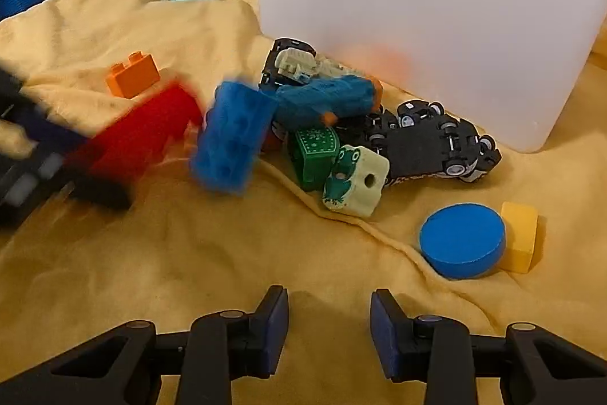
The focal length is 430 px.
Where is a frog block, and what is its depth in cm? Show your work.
Position in the image: (354, 180)
Edges: (343, 214), (370, 150)
Apparent span = sqrt((370 - 343)**2 + (214 - 150)**2) = 69 px
Real span ~ 3.0 cm
Depth = focal length * real span / apparent span = 430 * 3.0 / 69 = 18.7 cm
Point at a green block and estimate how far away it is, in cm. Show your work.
Position in the image: (313, 154)
Edges: (308, 129), (325, 181)
Apparent span = sqrt((325 - 308)**2 + (181 - 129)**2) = 55 px
Real span ~ 2.5 cm
Depth = focal length * real span / apparent span = 430 * 2.5 / 55 = 19.5 cm
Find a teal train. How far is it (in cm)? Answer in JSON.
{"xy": [328, 95], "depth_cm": 19.7}
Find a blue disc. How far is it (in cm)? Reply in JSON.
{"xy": [459, 241], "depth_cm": 16.9}
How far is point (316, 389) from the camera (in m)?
0.13
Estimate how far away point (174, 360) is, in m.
0.09
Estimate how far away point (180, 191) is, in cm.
18.9
